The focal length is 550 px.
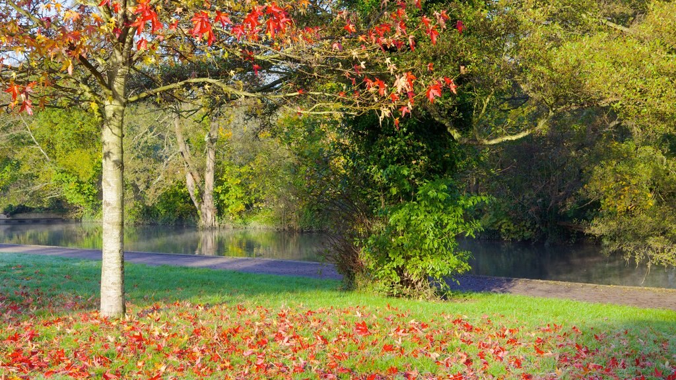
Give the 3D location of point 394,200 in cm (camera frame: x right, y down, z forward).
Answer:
(100, 18, 969)

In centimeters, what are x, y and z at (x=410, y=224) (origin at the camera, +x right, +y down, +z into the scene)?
(123, 59, 926)

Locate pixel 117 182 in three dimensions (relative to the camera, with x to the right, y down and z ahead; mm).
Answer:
(-2451, -85, 6078)

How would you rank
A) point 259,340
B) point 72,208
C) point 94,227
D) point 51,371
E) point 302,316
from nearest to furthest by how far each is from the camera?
point 51,371 → point 259,340 → point 302,316 → point 94,227 → point 72,208

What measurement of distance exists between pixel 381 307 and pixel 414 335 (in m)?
2.06

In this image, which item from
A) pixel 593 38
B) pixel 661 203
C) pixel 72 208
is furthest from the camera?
pixel 72 208

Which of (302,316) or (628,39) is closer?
(302,316)

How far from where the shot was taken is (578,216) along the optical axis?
80.5ft

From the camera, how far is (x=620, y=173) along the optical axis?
19.0m

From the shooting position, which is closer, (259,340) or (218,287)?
(259,340)

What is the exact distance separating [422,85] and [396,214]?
2.50 m

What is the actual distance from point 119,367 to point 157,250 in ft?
62.3

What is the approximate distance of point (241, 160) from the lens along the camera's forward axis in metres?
33.3

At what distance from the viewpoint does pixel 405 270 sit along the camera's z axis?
9.54m

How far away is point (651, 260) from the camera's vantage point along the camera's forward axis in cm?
1912

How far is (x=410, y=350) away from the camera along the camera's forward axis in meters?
5.18

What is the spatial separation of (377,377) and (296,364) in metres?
0.70

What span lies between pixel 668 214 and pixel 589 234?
699 cm

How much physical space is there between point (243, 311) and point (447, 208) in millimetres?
4049

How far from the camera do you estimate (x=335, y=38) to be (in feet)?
24.2

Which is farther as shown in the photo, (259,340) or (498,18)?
(498,18)

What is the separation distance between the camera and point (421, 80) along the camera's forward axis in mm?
7297

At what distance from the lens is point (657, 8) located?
36.1 ft
